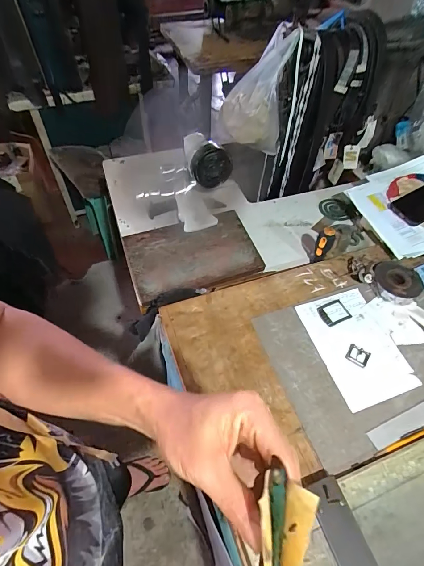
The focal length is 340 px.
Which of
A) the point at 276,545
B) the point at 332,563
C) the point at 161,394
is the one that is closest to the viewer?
the point at 276,545

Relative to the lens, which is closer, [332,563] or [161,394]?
[161,394]

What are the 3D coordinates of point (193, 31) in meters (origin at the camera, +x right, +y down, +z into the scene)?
(-0.099, -1.373, 1.832)

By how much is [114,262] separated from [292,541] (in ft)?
5.43

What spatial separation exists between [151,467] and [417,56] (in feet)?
4.87

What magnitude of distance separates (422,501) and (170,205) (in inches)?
29.16

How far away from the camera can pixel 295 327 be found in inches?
25.37

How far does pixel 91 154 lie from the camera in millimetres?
1427

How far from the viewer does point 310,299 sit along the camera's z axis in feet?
2.23

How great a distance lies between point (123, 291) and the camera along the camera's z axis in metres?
1.76

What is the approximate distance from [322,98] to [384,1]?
595 mm

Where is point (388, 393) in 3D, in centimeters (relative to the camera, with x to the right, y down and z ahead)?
(30.7, 19.2, 58.2)

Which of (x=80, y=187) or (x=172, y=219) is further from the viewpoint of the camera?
(x=80, y=187)

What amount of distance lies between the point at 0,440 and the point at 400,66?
1169mm

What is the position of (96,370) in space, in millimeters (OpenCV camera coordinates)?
(-107, 81, 312)

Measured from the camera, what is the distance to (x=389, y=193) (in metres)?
0.84

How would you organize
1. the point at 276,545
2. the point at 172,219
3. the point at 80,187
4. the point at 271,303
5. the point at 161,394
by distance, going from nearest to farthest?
the point at 276,545 → the point at 161,394 → the point at 271,303 → the point at 172,219 → the point at 80,187

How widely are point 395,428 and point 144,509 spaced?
94.7cm

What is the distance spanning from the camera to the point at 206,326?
64.1 centimetres

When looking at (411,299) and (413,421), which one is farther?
(411,299)

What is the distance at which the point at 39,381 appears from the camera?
0.33 meters

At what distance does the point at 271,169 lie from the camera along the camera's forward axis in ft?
3.71

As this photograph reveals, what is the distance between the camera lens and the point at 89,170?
1.42m
